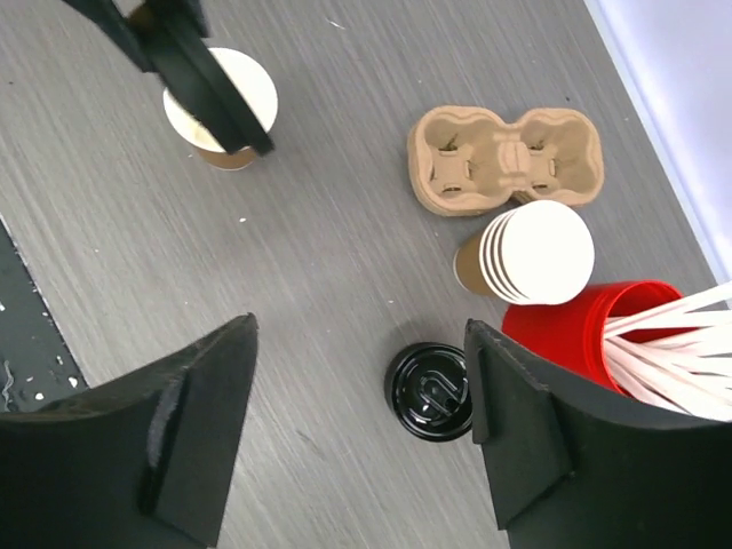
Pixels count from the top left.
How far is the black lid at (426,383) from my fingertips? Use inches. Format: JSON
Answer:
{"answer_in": 11.3}
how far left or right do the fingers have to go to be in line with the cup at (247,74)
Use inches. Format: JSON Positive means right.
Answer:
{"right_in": -3.9}
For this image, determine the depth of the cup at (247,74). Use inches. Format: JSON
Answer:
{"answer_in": 14.5}
